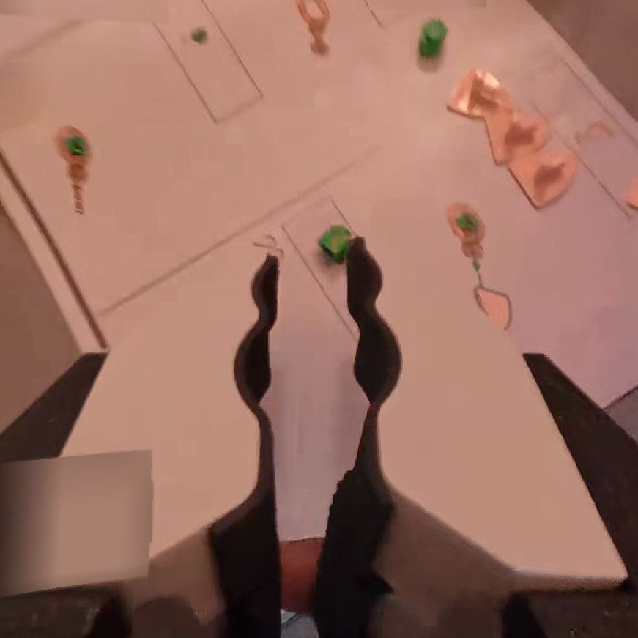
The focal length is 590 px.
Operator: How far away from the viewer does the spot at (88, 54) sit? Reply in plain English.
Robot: The spot at (88, 54) is at a depth of 19.5 cm.
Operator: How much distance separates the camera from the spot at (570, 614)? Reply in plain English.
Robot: The spot at (570, 614) is at a depth of 6.1 cm.
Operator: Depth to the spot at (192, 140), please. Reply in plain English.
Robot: The image puts the spot at (192, 140) at a depth of 18.5 cm.
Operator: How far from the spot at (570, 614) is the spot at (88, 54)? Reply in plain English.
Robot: Between the spot at (88, 54) and the spot at (570, 614), the distance is 20.7 cm.
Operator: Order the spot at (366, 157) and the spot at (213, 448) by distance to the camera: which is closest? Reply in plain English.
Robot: Between the spot at (213, 448) and the spot at (366, 157), the nearer to the camera turns out to be the spot at (213, 448).
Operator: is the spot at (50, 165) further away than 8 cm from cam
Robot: yes
